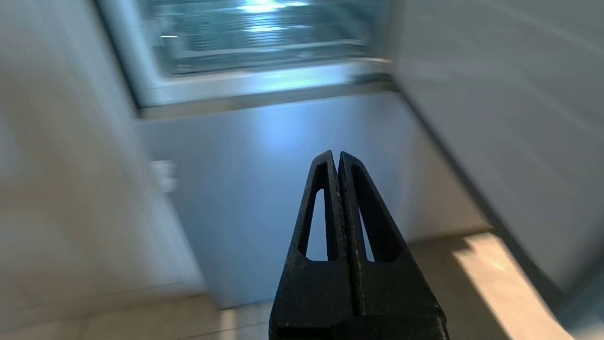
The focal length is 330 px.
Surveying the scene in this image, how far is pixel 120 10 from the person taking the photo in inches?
24.02

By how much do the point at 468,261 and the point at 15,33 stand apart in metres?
1.469

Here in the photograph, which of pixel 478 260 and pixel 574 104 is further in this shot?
pixel 478 260

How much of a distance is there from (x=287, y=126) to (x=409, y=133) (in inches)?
12.55

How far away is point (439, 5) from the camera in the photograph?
1.757 feet

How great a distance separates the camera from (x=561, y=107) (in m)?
0.349

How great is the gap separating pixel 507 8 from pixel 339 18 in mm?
406

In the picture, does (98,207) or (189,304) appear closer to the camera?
(98,207)

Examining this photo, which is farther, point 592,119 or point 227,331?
point 227,331

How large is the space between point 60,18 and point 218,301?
0.908m

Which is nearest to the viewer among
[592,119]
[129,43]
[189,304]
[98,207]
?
[592,119]

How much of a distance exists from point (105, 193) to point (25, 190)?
0.572ft

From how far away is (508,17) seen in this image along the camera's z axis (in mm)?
392

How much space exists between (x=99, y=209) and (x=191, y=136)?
0.402 meters

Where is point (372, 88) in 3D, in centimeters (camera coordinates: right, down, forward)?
(16.4, -18.9, 75.2)

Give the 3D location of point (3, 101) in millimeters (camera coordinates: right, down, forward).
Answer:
(-607, -140, 691)

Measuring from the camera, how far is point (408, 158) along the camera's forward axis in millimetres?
886

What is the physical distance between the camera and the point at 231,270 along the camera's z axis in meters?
1.034

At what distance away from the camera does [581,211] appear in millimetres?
344

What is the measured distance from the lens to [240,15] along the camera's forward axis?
704mm

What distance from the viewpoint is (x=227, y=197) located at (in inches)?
33.30

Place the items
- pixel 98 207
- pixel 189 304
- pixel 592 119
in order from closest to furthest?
pixel 592 119 → pixel 98 207 → pixel 189 304

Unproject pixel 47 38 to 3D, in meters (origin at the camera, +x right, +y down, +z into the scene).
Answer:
(-0.477, -0.247, 0.633)
